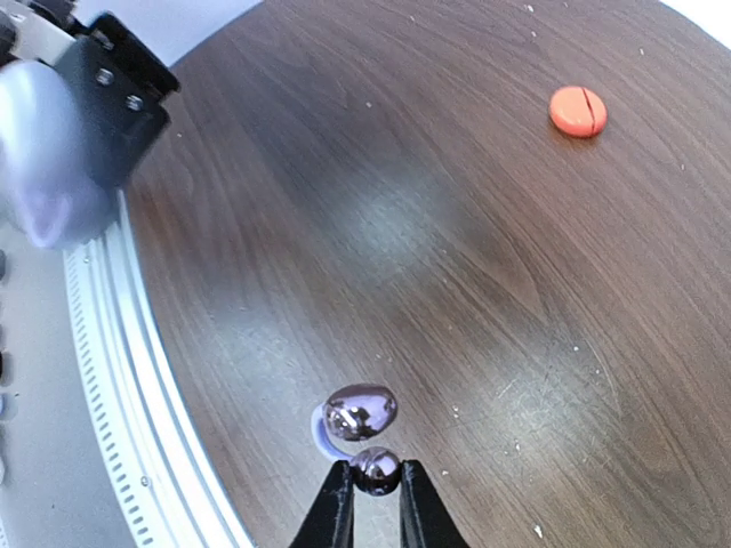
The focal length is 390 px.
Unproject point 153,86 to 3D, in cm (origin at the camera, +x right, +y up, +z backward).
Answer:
(-11.5, 9.8, -16.7)

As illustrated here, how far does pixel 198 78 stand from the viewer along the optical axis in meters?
0.46

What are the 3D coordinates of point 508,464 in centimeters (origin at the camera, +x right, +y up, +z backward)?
(8.9, -12.4, -21.8)

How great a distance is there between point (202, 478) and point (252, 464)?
0.05 m

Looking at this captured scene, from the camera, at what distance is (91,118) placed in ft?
0.30

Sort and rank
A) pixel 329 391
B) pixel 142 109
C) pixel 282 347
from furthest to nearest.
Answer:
pixel 282 347
pixel 329 391
pixel 142 109

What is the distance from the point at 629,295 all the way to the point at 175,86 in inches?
12.57

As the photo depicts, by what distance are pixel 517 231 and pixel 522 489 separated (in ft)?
0.59

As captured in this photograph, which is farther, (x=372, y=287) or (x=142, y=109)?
(x=372, y=287)

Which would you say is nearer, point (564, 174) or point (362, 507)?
point (362, 507)

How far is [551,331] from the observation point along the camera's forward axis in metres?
0.24

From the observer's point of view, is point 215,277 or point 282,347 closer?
point 282,347

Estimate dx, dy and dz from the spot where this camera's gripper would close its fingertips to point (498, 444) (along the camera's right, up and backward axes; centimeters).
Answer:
(8.1, -5.7, -13.2)

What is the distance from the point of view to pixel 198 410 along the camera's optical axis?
287 mm

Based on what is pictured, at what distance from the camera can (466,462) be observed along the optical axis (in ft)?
0.74

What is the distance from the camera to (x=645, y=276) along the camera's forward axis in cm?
23.2

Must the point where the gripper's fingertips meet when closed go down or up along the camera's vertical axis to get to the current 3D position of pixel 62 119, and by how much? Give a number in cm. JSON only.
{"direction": "up", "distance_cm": 9.8}

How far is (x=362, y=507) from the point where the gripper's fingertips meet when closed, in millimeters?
174

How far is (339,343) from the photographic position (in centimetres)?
27.7

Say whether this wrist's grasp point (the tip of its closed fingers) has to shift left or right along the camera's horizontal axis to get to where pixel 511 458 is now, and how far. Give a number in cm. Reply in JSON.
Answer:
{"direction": "right", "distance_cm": 8.8}

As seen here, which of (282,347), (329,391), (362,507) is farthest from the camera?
(282,347)

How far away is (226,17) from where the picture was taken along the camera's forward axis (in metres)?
0.52

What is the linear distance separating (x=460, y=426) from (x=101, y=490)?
1.160 ft

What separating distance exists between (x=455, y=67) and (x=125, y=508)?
537 millimetres

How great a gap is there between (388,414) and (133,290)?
36.4 cm

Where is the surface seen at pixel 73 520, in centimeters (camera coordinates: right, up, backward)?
(-32.7, -27.3, -27.5)

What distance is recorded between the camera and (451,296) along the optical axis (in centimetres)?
26.7
